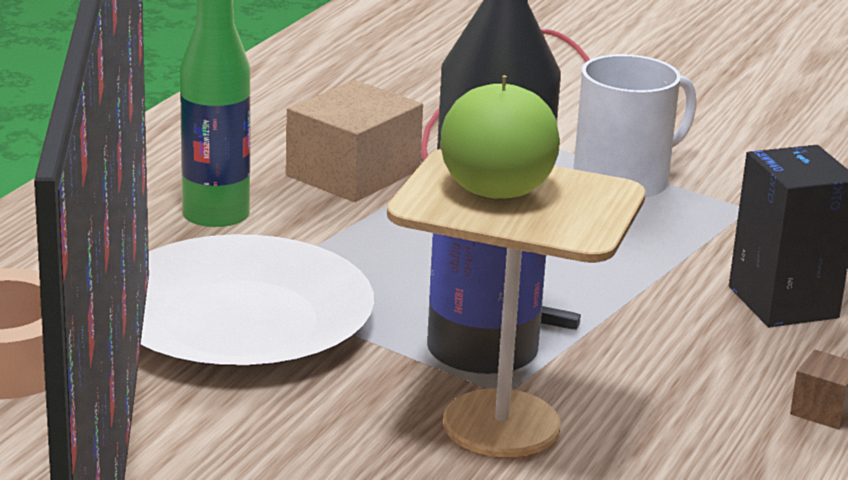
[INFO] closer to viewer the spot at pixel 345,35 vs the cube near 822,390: the cube near 822,390
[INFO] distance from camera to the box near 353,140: 1.69 meters
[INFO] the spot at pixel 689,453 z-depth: 1.37 meters
